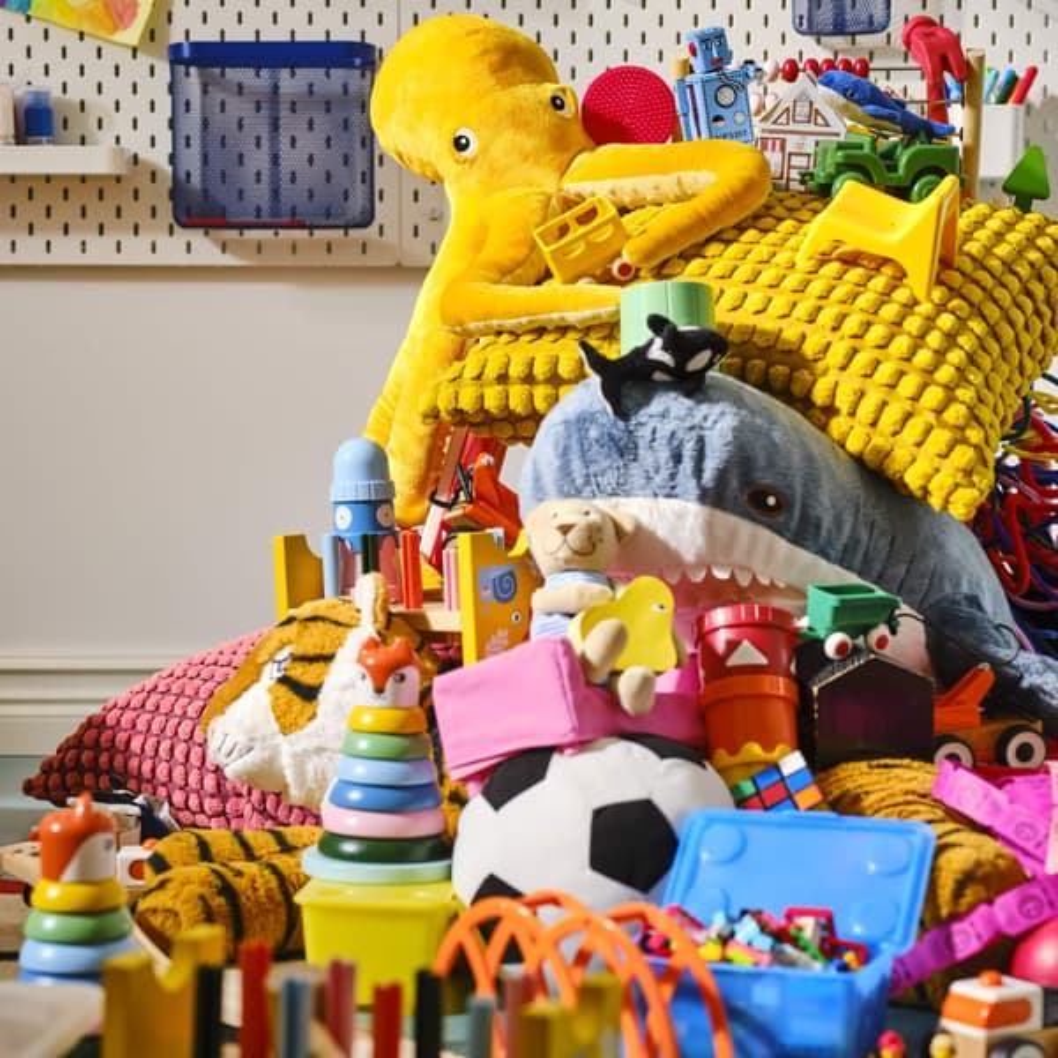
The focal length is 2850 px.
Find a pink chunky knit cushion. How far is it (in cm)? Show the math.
Location: (164, 752)
Opposite edges: (62, 741), (316, 815)
Size in pixels = √((316 − 62)² + (815 − 741)²) = 265 px
Physical size ≈ 23.3 cm
Depth = focal length × physical size ÷ size in pixels = 2850 × 23.3 ÷ 265 = 250.6 cm
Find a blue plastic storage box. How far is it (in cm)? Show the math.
Location: (792, 880)
Opposite edges: (753, 1057), (838, 817)
Size in pixels = √((838 − 753)² + (1057 − 817)²) = 255 px
Physical size ≈ 16.6 cm
Depth = focal length × physical size ÷ size in pixels = 2850 × 16.6 ÷ 255 = 185.5 cm
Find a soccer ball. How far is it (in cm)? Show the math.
Location: (582, 820)
Opposite edges: (452, 859), (720, 782)
Size in pixels = √((720 − 452)² + (859 − 782)²) = 279 px
Physical size ≈ 18.9 cm
Depth = focal length × physical size ÷ size in pixels = 2850 × 18.9 ÷ 279 = 193.1 cm
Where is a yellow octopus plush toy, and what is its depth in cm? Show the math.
Location: (510, 198)
Opposite edges: (397, 515), (573, 92)
Size in pixels = √((573 − 397)² + (515 − 92)²) = 458 px
Physical size ≈ 40.6 cm
Depth = focal length × physical size ÷ size in pixels = 2850 × 40.6 ÷ 458 = 252.6 cm
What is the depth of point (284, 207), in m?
3.263
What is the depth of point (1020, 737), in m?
2.208
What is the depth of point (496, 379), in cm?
235.0
